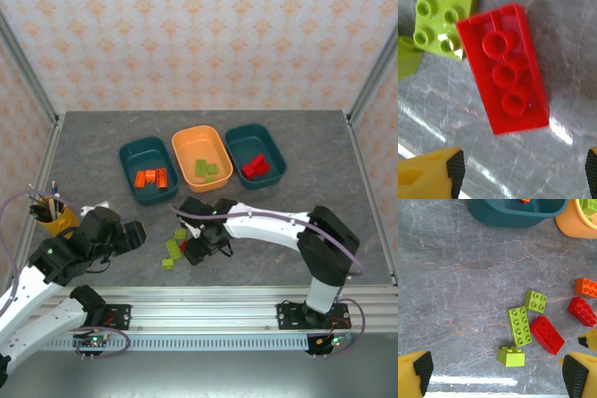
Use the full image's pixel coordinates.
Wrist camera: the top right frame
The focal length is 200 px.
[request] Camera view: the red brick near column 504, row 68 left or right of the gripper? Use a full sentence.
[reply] With respect to the fingers, the red brick near column 504, row 68 is located on the left.
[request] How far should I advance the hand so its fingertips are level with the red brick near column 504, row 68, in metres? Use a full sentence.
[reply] The gripper's remaining advance to be level with the red brick near column 504, row 68 is 0.026 metres.
